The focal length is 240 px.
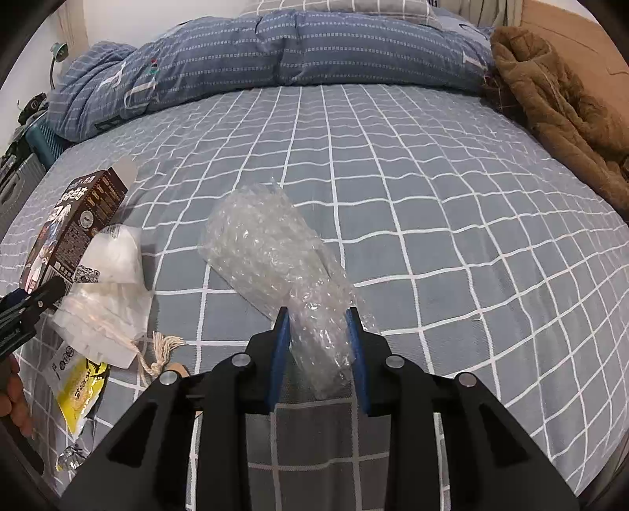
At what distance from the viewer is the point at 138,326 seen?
0.123 m

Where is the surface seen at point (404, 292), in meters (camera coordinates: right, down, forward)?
(0.057, 0.024, 0.155)

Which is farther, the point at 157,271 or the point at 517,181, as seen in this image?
the point at 517,181

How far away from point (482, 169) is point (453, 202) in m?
0.100

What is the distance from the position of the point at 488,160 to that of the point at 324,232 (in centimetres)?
26.7

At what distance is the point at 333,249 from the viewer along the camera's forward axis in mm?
176

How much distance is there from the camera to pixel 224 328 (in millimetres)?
140

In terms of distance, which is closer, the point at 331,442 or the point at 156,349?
the point at 331,442

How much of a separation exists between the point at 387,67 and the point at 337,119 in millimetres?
311

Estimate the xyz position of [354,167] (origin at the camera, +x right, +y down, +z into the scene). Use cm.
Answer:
(3.5, -9.3, 24.0)

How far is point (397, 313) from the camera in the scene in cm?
14.6

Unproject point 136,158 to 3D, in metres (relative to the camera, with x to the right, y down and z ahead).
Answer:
(-0.328, -0.174, 0.313)

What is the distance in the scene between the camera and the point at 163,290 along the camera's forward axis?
0.155 meters

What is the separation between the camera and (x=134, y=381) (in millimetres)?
113

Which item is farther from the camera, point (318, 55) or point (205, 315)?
point (318, 55)

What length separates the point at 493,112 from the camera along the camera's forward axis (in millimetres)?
453

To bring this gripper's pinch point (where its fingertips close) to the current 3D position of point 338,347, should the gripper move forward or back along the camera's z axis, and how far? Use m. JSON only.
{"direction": "back", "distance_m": 0.039}

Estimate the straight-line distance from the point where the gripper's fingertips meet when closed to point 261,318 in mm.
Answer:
40

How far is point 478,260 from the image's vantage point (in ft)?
0.547

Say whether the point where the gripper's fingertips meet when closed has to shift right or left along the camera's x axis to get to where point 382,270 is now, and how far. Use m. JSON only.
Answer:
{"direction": "right", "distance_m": 0.042}

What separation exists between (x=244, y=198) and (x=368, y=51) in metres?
0.551

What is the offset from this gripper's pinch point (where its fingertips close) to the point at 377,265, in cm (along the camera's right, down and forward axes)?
(3.9, -3.1, 3.8)

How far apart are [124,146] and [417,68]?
0.741 m

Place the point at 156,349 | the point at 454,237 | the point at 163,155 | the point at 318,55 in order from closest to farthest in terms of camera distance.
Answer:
the point at 156,349
the point at 454,237
the point at 163,155
the point at 318,55

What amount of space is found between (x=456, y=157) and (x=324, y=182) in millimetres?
186

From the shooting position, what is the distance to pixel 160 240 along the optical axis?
0.185m

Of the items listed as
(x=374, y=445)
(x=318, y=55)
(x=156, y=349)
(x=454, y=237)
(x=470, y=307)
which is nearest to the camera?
(x=374, y=445)
